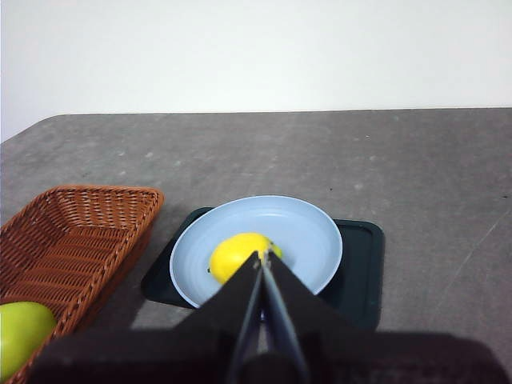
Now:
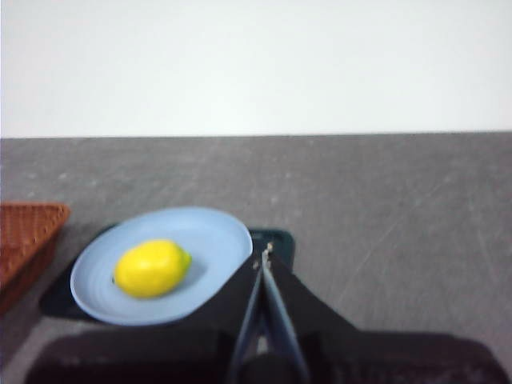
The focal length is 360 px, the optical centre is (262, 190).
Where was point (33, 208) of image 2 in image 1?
[130, 193]
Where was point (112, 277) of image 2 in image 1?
[207, 265]
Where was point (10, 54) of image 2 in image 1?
[94, 33]
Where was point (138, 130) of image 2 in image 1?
[215, 105]
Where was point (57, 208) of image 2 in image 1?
[152, 194]
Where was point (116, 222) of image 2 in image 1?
[202, 205]
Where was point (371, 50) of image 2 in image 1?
[474, 13]
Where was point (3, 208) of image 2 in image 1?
[104, 192]
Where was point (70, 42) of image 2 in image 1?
[151, 19]
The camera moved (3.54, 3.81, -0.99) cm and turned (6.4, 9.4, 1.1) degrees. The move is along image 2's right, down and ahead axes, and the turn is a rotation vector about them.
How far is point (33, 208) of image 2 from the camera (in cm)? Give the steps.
Match in image 1: (130, 193)
Lens distortion: small
With the camera's turn undone = (130, 193) rotated by (-6.4, -9.4, -1.1) degrees = (57, 239)
Disparity in y = 239 − 208 = 31 px
Pixels from centre = 239 − 190 = 49 px
Depth = (focal length × move down − pixels from centre × move ahead) / disparity = (360 × 3.81 − 49 × (-0.99)) / 31 = (1371.6 − (-48.51)) / 31 = 1420.11 / 31 = 45.8 cm
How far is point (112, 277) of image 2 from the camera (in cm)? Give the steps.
Match in image 1: (207, 265)
Lens distortion: small
With the camera's turn undone = (207, 265) rotated by (-6.4, -9.4, -1.1) degrees = (144, 314)
Disparity in y = 314 − 277 = 37 px
Pixels from centre = 314 − 190 = 124 px
Depth = (focal length × move down − pixels from centre × move ahead) / disparity = (360 × 3.81 − 124 × (-0.99)) / 37 = (1371.6 − (-122.76)) / 37 = 1494.36 / 37 = 40.4 cm
